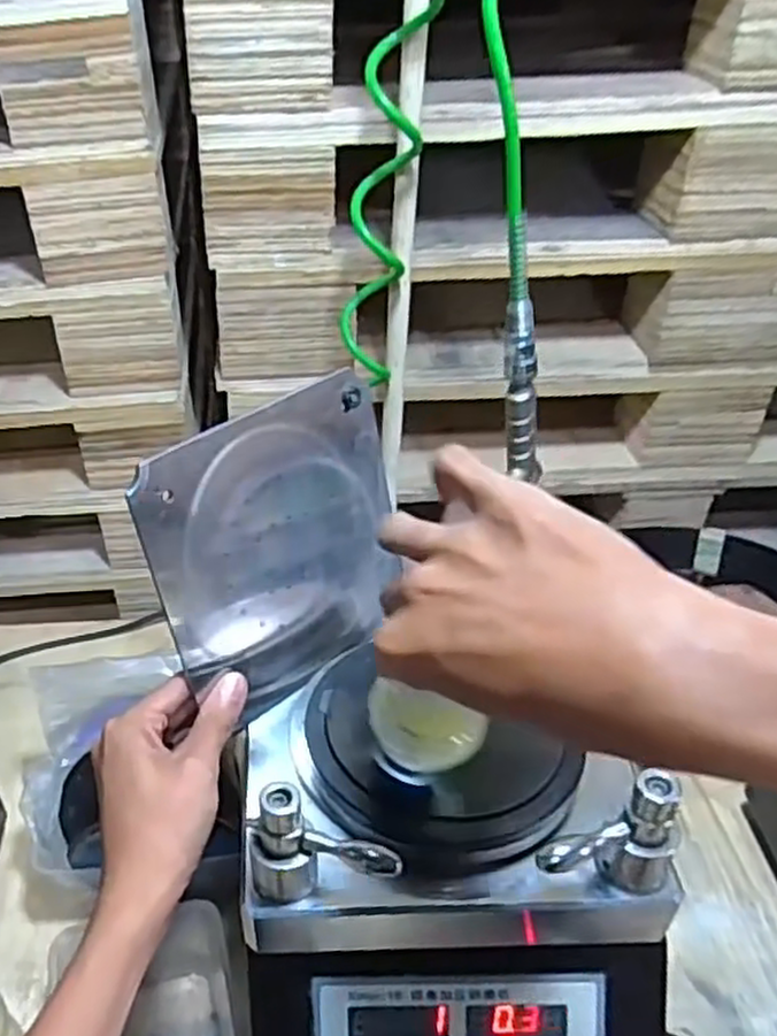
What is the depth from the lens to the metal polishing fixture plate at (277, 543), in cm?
50.2
